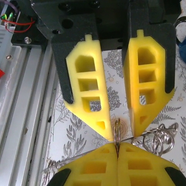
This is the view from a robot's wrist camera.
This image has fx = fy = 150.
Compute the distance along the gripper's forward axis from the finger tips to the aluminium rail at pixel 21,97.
17.7 centimeters or so.

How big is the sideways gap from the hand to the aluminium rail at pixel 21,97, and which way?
17.1 centimeters left, roughly.

